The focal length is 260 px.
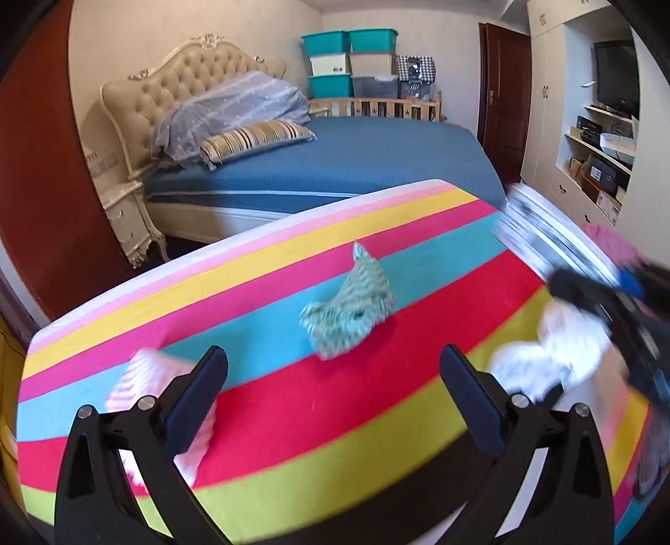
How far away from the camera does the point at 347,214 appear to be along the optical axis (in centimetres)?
33.4

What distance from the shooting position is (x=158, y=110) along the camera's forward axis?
1.18 meters

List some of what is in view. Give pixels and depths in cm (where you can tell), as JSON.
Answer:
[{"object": "white crumpled plastic bag", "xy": [549, 356], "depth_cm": 13.5}, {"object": "pink foam net", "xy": [147, 377]}, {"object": "green-white zigzag cloth", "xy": [350, 315], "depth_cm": 18.1}, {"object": "blue bed", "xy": [335, 168], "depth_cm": 86.5}]

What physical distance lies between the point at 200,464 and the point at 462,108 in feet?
14.02

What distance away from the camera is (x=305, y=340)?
19.9 centimetres

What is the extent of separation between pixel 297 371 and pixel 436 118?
3.23 meters

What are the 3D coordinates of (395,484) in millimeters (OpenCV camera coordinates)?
(35, 124, 115)

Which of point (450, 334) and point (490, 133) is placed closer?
point (450, 334)

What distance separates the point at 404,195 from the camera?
373mm

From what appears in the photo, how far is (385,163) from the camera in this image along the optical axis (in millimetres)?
883

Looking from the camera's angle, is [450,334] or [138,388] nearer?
[138,388]

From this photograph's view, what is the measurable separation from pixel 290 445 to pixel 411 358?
106 mm

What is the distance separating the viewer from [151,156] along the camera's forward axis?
1.23 meters

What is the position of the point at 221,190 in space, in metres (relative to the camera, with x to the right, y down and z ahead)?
(-0.522, -0.393, 1.055)

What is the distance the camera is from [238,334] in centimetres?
20.5

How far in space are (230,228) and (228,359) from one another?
1.12m

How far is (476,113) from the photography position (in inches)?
111.75
